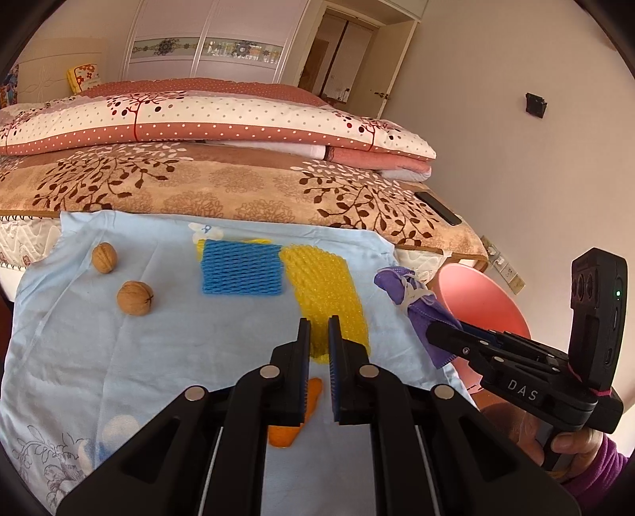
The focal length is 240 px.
For this image, determine the depth of the pink bin.
Answer: 407 millimetres.
i need the depth for point [154, 224]
Answer: 260 millimetres.
